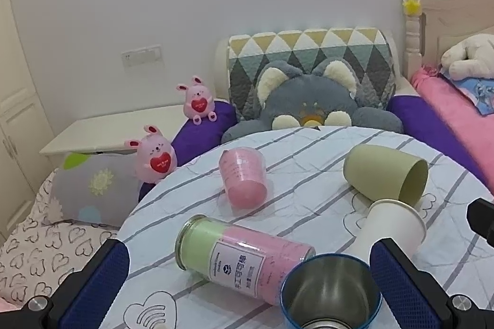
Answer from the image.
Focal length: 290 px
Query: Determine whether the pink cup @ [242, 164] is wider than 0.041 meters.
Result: yes
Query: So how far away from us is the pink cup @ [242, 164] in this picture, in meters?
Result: Approximately 0.390 meters.
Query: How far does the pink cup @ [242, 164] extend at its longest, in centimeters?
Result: It's 8.4 centimeters long.
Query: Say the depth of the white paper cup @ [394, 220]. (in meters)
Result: About 0.250 meters from the camera.
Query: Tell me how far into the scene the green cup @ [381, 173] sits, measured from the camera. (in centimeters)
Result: 32.5 centimeters.
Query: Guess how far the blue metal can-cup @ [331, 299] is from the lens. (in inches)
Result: The blue metal can-cup @ [331, 299] sits about 7.6 inches away.
